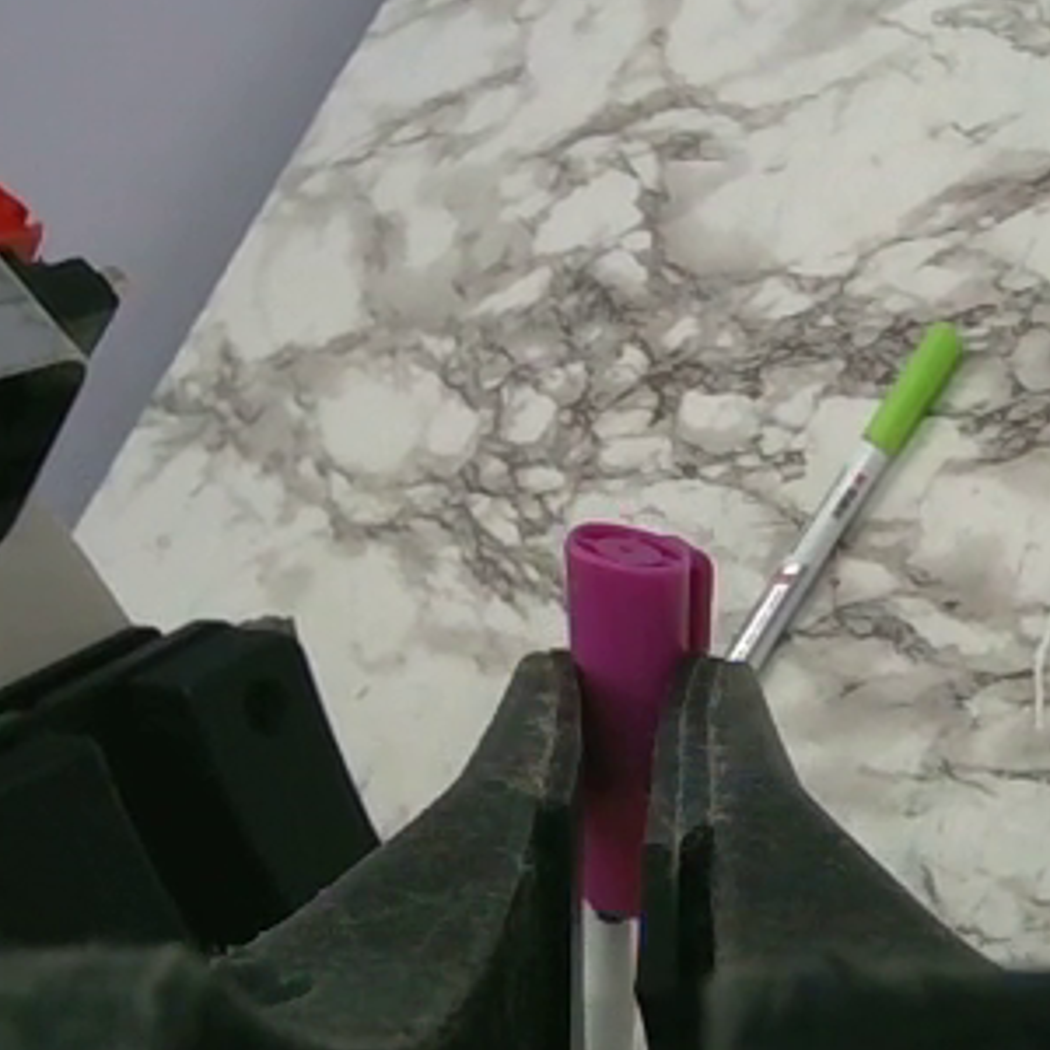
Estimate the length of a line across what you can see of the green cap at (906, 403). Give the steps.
True size ≈ 4.1 cm
Edge pixels: (879, 446), (953, 331)
Size in the image = sqrt((953 - 879)^2 + (446 - 331)^2) = 137 px
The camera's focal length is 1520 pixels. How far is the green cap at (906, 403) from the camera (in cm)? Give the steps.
Depth = focal length * true size / size in the image = 1520 * 4.1 / 137 = 45.5 cm
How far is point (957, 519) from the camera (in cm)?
42.9
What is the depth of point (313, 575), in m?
0.60
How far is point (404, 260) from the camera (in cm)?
68.0
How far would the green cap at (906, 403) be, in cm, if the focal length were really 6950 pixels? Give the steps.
Depth = focal length * true size / size in the image = 6950 * 4.1 / 137 = 208.0 cm
